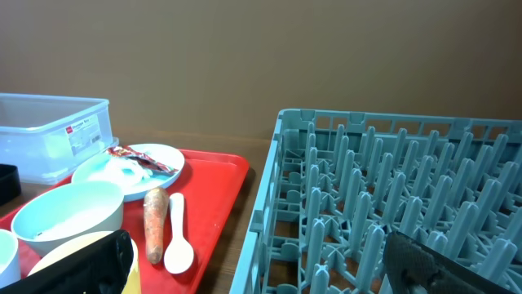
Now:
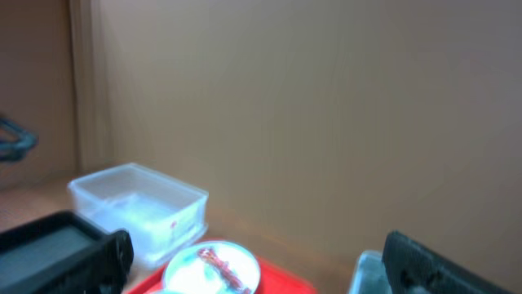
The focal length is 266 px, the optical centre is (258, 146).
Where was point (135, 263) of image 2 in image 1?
[31, 184]
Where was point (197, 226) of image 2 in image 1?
[105, 138]
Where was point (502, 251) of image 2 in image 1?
[388, 79]
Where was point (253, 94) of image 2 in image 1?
out of view
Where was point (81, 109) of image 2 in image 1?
out of view
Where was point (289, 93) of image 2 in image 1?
out of view
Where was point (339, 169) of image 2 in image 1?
[245, 40]
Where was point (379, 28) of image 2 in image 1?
out of view
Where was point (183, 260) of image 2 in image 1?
[95, 168]
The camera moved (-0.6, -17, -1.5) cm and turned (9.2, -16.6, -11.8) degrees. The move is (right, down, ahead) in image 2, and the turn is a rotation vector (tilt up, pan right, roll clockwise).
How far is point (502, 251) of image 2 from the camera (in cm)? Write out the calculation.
In image 1: (388, 79)
Lens distortion: small
With the camera's turn undone = (388, 79) rotated by (-9.2, 16.6, 11.8) degrees = (508, 155)
Disparity in y = 155 - 251 = -96 px
Pixels from centre = 155 - 146 = 9 px
Depth = (focal length × move down - pixels from centre × move ahead) / disparity = (266 × (-17) - 9 × (-1.5)) / (-96) = (-4522 - (-13.5)) / (-96) = -4508.5 / (-96) = 47.0 cm
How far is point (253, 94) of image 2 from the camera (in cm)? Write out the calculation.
In image 1: out of view, so can't triangulate
Depth by eye ≈ 66.0 cm
